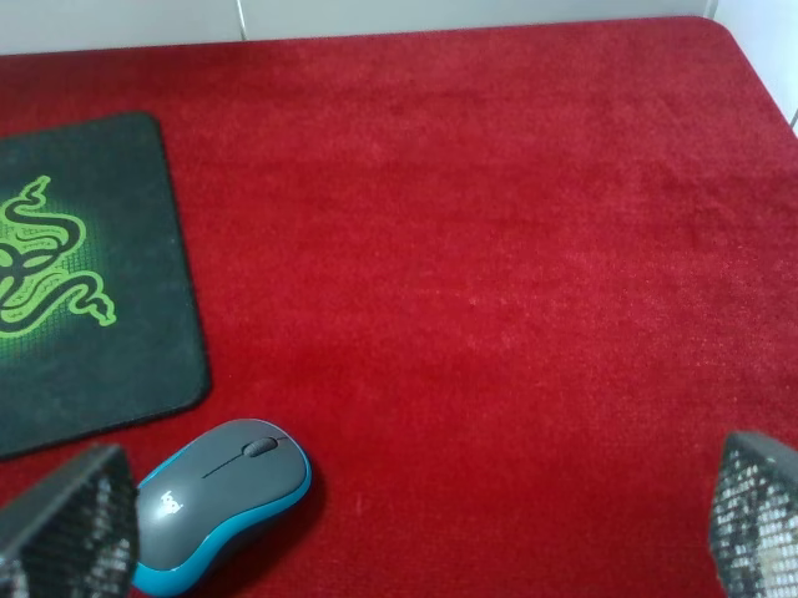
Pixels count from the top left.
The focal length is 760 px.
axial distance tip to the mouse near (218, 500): 19 cm
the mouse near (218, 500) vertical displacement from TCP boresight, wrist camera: Down: 14 cm
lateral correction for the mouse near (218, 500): Left
